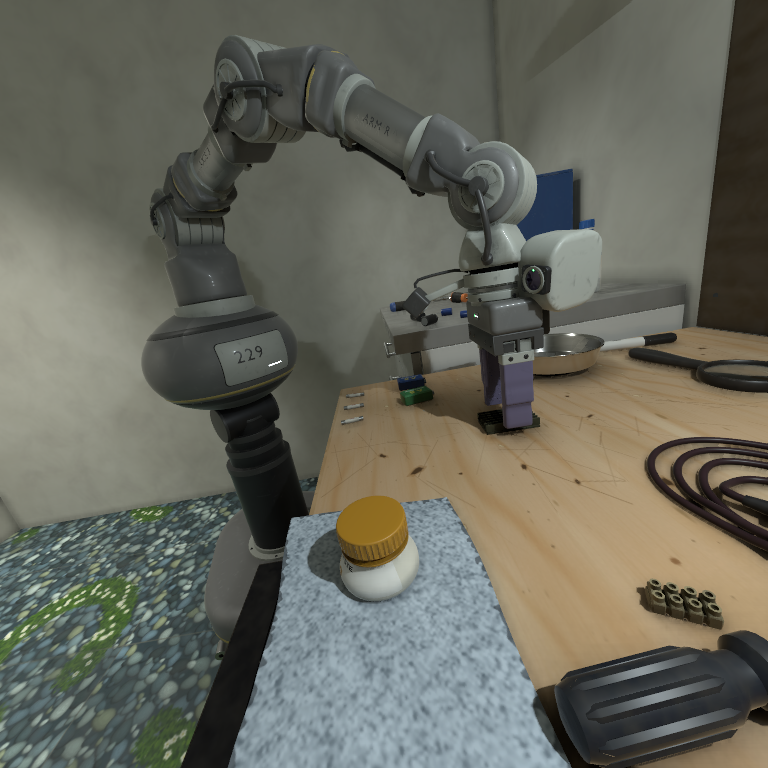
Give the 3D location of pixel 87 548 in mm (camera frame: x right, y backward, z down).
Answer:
(-1328, -1460, 737)

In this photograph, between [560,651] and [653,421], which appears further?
[653,421]

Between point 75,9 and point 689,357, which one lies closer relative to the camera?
point 689,357

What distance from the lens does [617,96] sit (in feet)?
2.349

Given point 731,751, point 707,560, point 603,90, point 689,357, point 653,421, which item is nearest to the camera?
point 731,751

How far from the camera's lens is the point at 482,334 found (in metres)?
0.344

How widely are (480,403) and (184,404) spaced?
0.604 m

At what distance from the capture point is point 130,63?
1.165 metres

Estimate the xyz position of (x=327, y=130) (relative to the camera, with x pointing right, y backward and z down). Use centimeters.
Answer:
(-6.2, -35.7, -27.7)

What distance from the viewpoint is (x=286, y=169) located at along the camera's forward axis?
128.4cm

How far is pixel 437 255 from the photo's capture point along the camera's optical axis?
1405 millimetres

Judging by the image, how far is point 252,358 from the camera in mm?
664

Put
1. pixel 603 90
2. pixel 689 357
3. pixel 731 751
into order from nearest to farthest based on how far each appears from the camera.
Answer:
pixel 731 751
pixel 689 357
pixel 603 90

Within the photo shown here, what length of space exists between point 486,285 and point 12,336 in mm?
2048

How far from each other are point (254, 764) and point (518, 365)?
1.045ft

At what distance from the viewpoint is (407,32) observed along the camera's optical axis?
1.176m

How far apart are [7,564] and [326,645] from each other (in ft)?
7.156

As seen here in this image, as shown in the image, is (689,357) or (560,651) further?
(689,357)

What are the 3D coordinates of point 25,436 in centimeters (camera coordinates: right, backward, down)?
(-171.5, -155.9, 25.1)

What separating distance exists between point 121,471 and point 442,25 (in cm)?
235.6

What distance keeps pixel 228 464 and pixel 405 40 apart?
1.569 metres

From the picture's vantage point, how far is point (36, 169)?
1.246 meters

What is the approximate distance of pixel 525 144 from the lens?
111.1 centimetres
